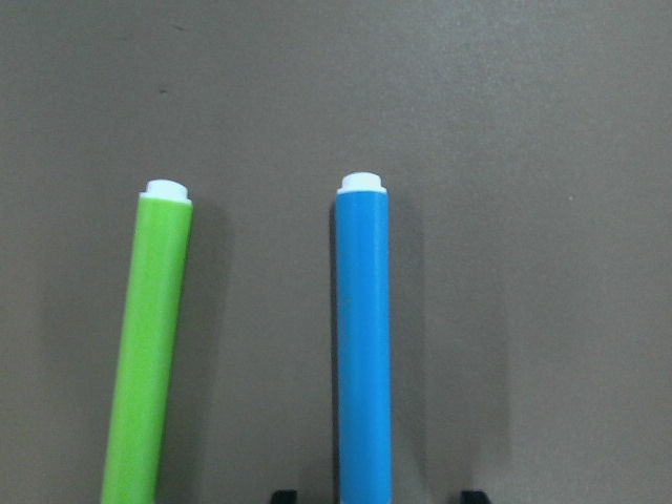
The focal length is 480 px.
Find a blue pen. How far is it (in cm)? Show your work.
Location: (364, 452)
Edges: (338, 339), (387, 338)
Size in the image = √((387 - 338)² + (339 - 338)²) = 49 px
Actual size ≈ 1.5 cm
Distance from the camera = focal length · actual size / size in the image = 480 · 1.5 / 49 = 14.7 cm
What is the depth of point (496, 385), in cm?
15.4
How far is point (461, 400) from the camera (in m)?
0.15
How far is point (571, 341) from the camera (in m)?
0.15
